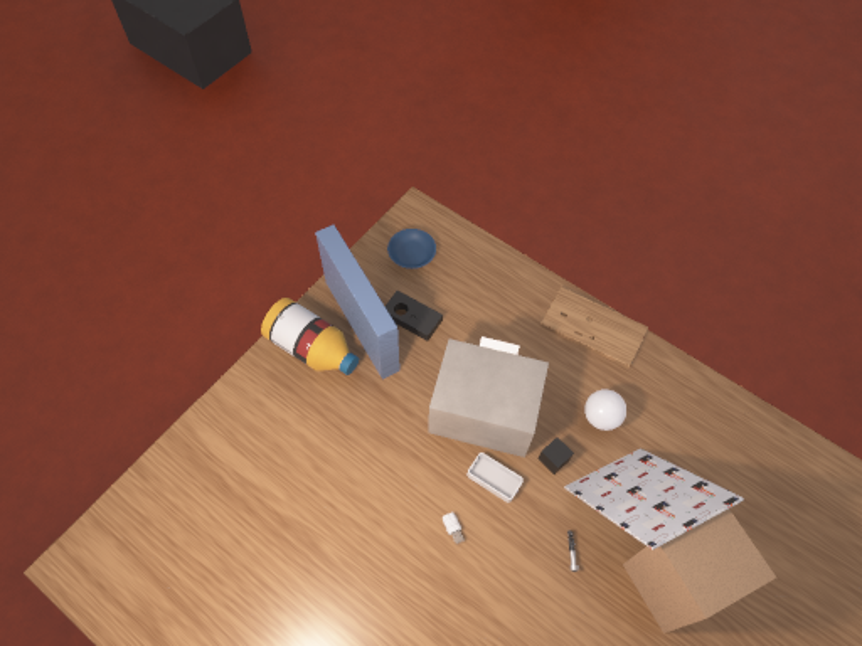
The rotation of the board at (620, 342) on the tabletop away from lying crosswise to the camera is 29°.
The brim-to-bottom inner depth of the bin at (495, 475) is 14 millimeters.
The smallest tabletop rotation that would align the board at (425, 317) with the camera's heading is 60°.
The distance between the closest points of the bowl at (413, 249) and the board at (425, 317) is 44 millimeters.
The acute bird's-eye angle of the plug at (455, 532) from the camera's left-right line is 66°.
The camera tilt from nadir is 29°.
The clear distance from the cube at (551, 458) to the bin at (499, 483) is 41 millimeters.
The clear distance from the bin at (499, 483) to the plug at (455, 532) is 53 millimeters.
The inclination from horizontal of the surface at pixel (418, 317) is 2°.
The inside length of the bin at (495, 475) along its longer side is 65 millimeters.
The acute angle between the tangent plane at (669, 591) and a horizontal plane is 90°.
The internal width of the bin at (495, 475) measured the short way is 32 millimeters.
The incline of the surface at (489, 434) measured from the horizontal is 90°.
